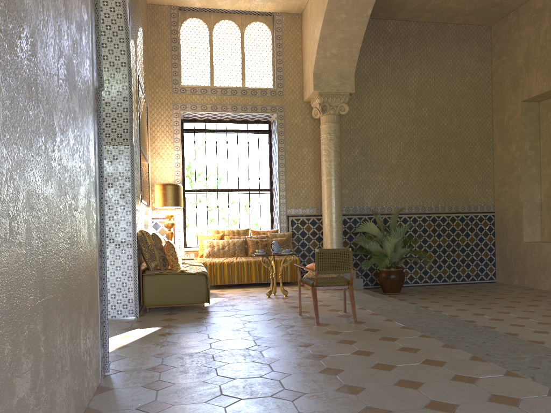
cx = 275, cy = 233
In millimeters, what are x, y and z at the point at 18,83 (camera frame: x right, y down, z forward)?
(-1423, -830, 2634)

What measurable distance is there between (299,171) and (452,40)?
6.63m

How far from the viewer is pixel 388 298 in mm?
11397

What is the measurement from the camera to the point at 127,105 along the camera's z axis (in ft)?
28.0

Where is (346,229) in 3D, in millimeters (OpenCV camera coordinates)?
(2163, -115, 14567)

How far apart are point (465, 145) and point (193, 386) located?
13.4m

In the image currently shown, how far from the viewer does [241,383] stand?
15.7 feet

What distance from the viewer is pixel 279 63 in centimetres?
1416

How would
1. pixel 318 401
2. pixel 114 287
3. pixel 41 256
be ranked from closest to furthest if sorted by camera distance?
1. pixel 41 256
2. pixel 318 401
3. pixel 114 287

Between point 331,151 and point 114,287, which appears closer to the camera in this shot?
point 114,287

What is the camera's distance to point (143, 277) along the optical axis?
899cm

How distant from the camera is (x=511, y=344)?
6.07 meters

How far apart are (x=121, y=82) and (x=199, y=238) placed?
18.5 ft

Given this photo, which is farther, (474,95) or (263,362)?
(474,95)

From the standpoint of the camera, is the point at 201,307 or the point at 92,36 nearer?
the point at 92,36

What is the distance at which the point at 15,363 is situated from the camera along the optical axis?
249 cm

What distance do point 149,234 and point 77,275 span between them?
17.7 feet

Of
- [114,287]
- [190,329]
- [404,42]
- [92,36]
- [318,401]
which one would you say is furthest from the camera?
[404,42]

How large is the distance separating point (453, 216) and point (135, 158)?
1048cm

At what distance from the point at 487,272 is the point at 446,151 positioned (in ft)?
13.7

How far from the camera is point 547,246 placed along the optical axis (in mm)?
13294

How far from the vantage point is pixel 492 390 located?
4.41m

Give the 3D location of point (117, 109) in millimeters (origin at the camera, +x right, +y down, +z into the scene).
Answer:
(-2823, -2195, 8488)
